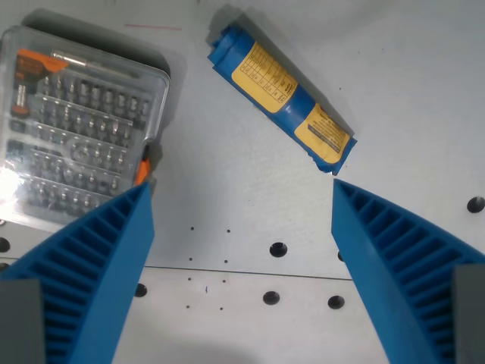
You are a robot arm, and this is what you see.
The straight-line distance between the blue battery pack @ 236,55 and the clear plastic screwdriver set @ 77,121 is 14.4 cm.
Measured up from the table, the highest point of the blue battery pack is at 2.9 cm.
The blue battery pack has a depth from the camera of 35.9 cm.
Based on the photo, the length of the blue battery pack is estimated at 14.6 cm.
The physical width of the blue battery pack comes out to 3.7 cm.
